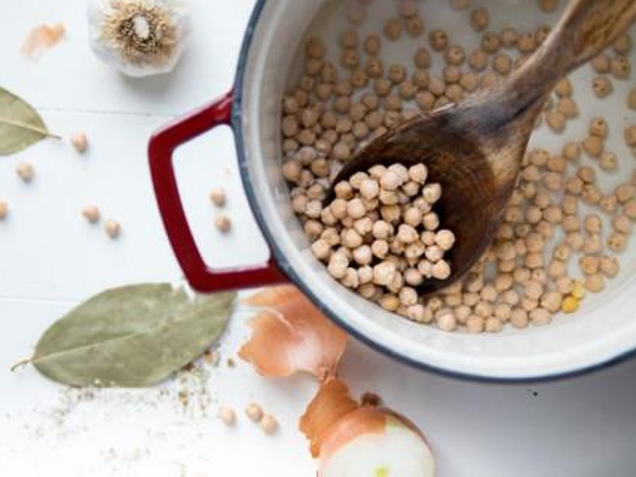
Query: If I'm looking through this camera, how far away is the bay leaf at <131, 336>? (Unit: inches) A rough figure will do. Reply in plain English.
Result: The depth is 31 in.
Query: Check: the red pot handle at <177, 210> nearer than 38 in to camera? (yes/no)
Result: Yes.
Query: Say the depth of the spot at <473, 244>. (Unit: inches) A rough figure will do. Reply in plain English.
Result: 29 in from the camera.
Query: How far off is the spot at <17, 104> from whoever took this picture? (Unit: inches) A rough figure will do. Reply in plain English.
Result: Around 31 in.
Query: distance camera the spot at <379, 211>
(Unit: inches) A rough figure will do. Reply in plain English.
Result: Depth: 30 in.
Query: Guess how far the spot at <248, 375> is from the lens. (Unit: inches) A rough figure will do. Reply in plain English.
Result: Looks like 31 in.
